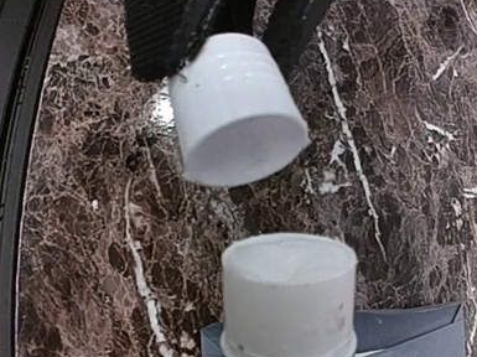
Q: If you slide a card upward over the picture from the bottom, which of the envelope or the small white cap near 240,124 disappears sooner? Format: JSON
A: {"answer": "the envelope"}
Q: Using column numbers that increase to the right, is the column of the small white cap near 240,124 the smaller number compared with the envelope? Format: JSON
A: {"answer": "yes"}
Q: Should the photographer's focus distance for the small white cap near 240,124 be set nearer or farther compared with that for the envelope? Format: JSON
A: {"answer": "nearer"}
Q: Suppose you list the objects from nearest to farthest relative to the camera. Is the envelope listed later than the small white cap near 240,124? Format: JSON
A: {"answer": "yes"}
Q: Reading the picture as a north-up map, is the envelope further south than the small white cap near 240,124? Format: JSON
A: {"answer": "yes"}
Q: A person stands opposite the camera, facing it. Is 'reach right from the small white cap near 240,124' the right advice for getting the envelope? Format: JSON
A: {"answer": "no"}
